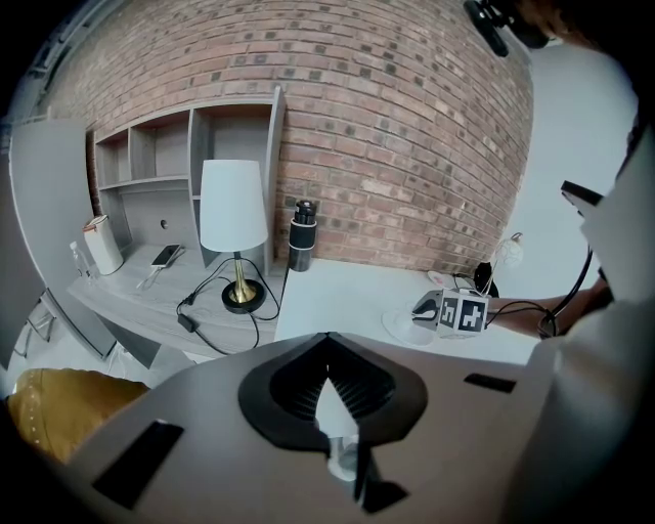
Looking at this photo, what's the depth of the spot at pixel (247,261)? 60.2 cm
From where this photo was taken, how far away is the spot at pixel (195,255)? 56.2 cm
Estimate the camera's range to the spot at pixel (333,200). 56.5 cm
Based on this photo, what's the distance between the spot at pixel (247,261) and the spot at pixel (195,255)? 24.7 cm
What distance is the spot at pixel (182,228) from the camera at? 53.8 cm
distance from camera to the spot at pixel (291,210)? 57.4 cm
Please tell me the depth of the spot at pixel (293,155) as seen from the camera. 47.0 cm
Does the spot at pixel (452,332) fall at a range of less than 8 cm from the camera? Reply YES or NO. NO
